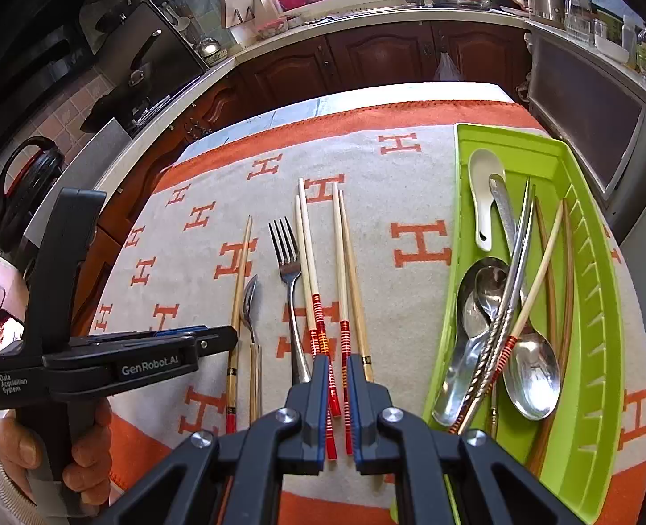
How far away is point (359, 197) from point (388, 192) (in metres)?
0.029

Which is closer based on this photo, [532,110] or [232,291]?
[232,291]

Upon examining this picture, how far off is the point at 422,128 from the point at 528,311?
0.842ft

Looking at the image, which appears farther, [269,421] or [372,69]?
[372,69]

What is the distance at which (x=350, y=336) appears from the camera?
0.181 meters

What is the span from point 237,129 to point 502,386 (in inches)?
22.63

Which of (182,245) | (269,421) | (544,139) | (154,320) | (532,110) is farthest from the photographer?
(532,110)

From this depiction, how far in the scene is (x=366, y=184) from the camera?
262 mm

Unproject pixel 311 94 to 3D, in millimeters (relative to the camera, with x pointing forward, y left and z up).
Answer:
(929, 53, 664)

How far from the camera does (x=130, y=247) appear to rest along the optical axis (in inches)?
14.86

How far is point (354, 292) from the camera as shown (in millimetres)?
194

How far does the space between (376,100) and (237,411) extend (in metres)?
0.452

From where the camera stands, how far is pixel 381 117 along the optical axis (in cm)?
33.3

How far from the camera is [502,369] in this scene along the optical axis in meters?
0.121

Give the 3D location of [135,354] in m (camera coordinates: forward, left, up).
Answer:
(0.097, 0.086, -0.039)

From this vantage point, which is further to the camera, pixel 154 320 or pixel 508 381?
pixel 154 320

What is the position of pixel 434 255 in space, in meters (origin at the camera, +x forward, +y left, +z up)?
(0.196, -0.084, 0.006)

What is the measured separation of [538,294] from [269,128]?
1.480ft

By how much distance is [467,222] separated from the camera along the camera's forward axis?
19.5 centimetres

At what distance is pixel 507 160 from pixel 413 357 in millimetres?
210

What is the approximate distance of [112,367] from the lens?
8.5 cm

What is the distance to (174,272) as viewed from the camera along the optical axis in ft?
0.951

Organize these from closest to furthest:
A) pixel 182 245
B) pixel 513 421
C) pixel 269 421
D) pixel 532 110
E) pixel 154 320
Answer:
pixel 269 421
pixel 513 421
pixel 154 320
pixel 182 245
pixel 532 110
